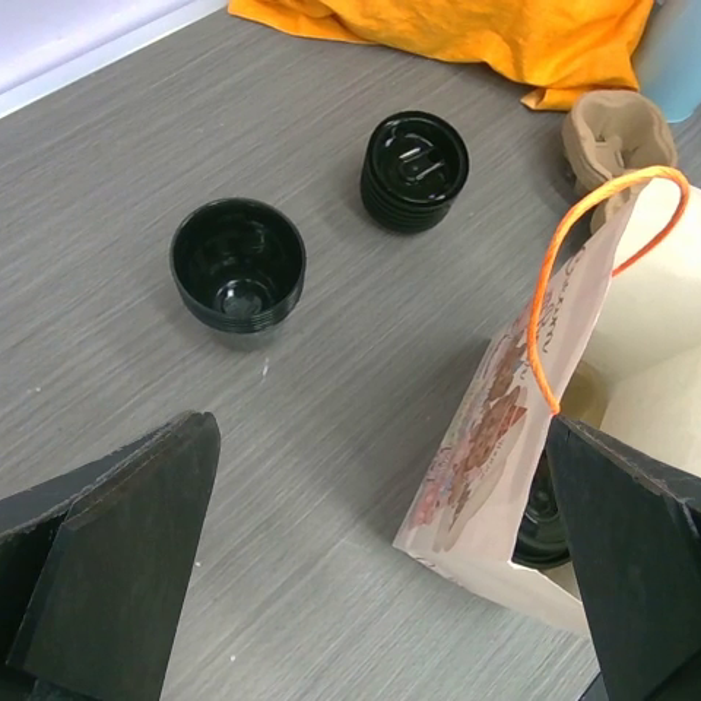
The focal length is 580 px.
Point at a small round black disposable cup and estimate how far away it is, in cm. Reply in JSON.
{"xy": [416, 161], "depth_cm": 50.4}
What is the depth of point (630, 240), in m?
0.316
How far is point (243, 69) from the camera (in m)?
0.570
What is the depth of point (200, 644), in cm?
42.2
